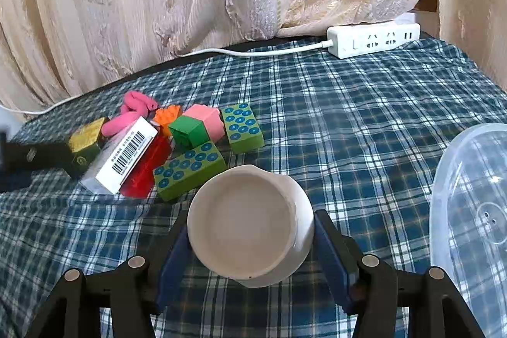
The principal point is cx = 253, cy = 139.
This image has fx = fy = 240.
Where is the white cup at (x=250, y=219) located with respect to the camera? Answer as x, y, z in centimeters, with axes x forward, y left, z up.
(10.4, 0.2, -3.0)
x, y, z in centimeters of the white power strip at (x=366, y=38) relative to the camera (x forward, y left, z up)?
(29.9, -16.6, 17.0)
